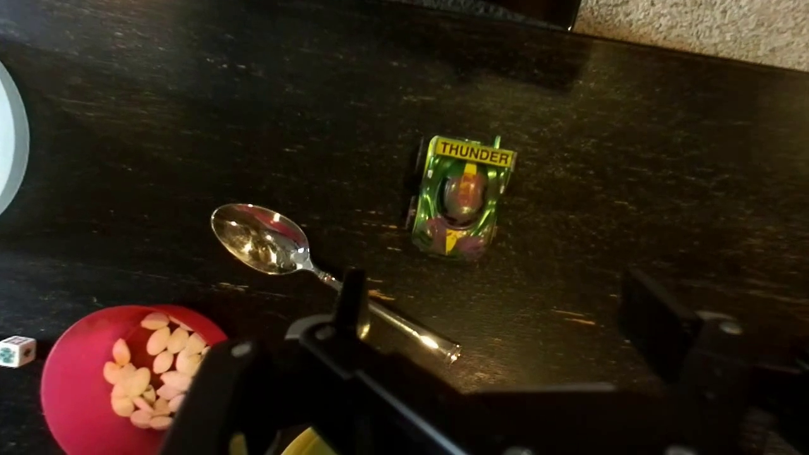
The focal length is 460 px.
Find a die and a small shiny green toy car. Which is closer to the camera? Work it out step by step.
Die: at (17, 351), depth ~ 32.3 cm
Small shiny green toy car: at (460, 195), depth ~ 28.2 cm
Depths: 28.2 < 32.3
Closer: small shiny green toy car
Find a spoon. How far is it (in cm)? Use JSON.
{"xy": [259, 239], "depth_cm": 31.3}
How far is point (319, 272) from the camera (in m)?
0.33
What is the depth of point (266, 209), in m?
0.31
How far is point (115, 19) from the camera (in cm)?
31.7
